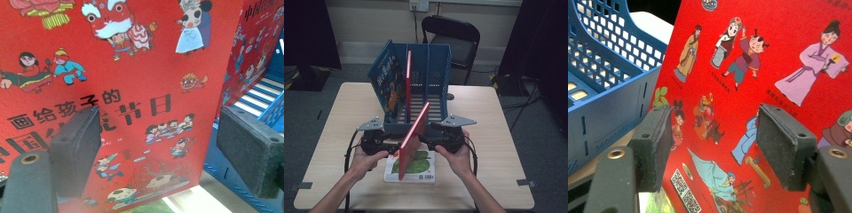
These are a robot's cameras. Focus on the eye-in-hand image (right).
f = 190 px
[INFO] closest to lens, point (627, 134) or point (666, 187): Point (666, 187)
[INFO] closest to lens, the QR code at (685, 191) or point (601, 72): The QR code at (685, 191)
[INFO] closest to lens, point (571, 26) or point (704, 11): Point (704, 11)
[INFO] point (679, 30) depth from viewpoint: 17.0 centimeters
[INFO] point (698, 131) camera distance: 16.2 centimeters
[INFO] 3D distance between the QR code at (685, 191) and point (601, 72): 25.4 centimeters
